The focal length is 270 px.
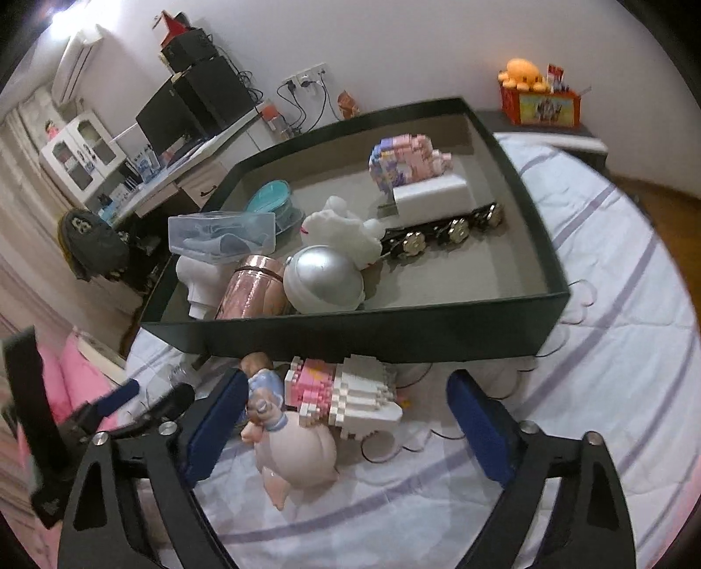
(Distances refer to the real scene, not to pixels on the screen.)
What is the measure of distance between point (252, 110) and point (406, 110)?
117.6cm

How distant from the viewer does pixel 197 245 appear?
0.182m

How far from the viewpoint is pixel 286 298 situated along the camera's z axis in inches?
6.51

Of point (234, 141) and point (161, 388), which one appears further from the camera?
point (234, 141)

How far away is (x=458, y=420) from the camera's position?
9.3 centimetres

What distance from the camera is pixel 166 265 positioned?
21.2cm

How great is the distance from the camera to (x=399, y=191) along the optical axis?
0.559 ft

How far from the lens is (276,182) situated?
9.69 inches

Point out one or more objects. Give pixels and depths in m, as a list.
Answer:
- dark box [394,332]: 0.106 m

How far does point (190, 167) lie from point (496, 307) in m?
1.209

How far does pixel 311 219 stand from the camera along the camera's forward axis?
6.17 inches

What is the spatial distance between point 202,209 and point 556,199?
13.05 inches

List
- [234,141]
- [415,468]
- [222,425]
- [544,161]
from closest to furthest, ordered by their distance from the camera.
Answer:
[222,425], [415,468], [544,161], [234,141]

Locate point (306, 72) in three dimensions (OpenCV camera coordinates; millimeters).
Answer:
(-181, -1063, 918)

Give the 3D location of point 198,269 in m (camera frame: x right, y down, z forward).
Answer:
(-0.113, -0.024, 0.186)

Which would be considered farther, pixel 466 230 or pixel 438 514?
pixel 466 230

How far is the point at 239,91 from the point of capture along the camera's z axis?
3.069ft

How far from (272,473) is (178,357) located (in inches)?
6.89
